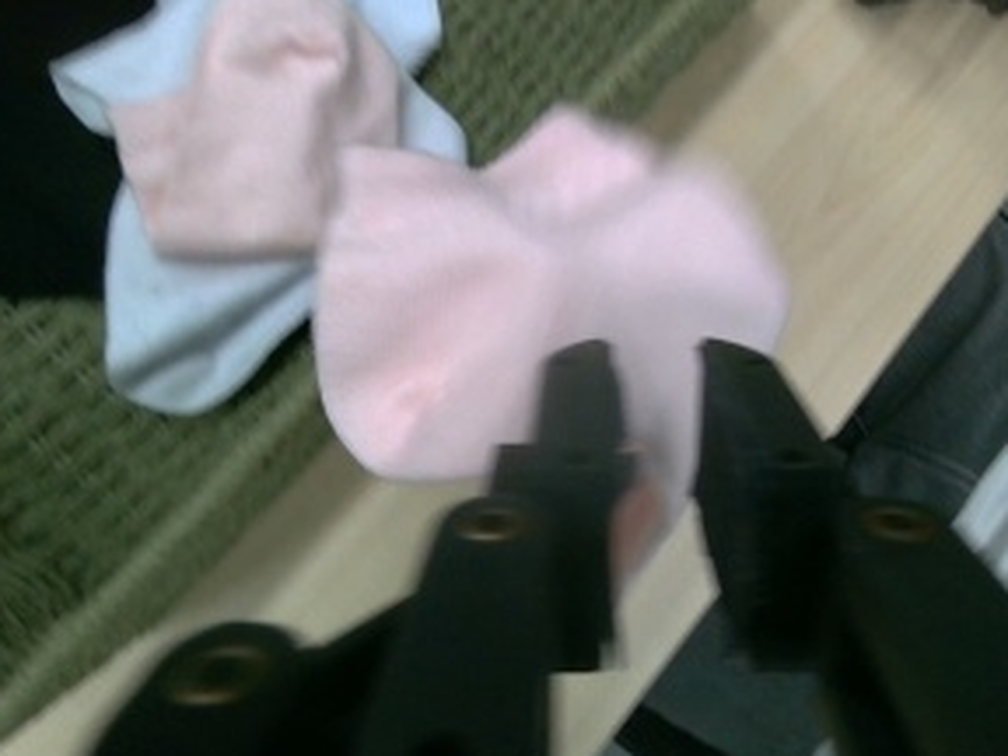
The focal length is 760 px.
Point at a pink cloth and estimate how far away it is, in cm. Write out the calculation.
Location: (229, 145)
Endpoints: (152, 238), (362, 27)
Span in pixels = sqrt((362 - 152)**2 + (238 - 27)**2) = 298 px
Real span ~ 10.2 cm
Distance from the camera = focal length * real span / span in pixels = 760 * 10.2 / 298 = 26.0 cm
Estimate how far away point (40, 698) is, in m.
0.178
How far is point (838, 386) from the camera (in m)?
0.356
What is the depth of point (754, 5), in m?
0.363
